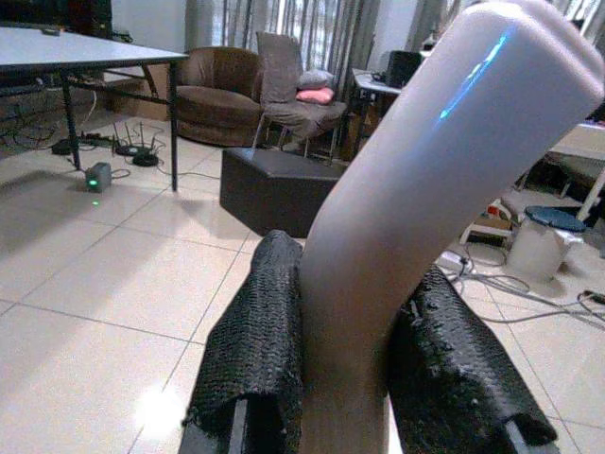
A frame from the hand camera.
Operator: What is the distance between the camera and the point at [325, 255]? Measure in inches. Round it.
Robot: roughly 3 inches
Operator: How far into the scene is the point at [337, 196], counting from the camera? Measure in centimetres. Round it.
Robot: roughly 7 centimetres
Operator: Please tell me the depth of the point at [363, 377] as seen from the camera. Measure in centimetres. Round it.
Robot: roughly 7 centimetres
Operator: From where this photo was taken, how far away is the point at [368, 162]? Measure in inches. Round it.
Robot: roughly 3 inches
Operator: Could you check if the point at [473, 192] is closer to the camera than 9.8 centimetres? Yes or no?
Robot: yes
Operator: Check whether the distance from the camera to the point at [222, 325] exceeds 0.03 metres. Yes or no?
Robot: yes
